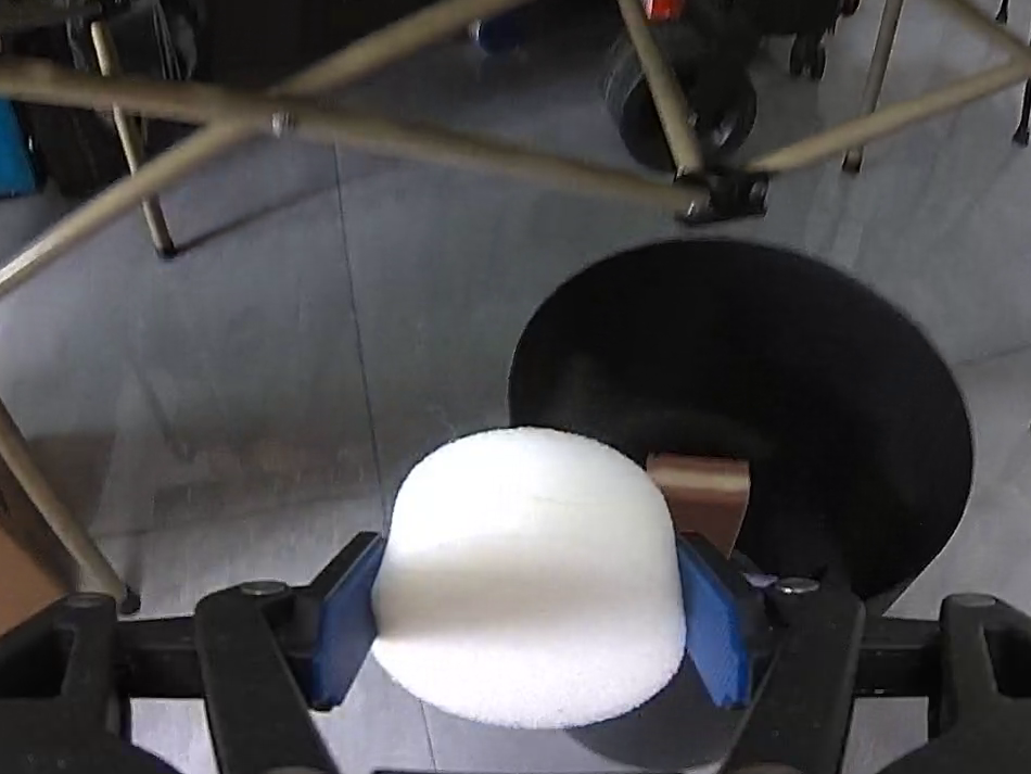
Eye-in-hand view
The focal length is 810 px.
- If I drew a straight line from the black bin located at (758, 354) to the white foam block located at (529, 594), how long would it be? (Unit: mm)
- Close to 379mm.
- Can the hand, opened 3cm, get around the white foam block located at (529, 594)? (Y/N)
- N.
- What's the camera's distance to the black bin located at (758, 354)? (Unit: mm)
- Approximately 475mm.
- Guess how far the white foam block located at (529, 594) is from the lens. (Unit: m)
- The depth is 0.123m.
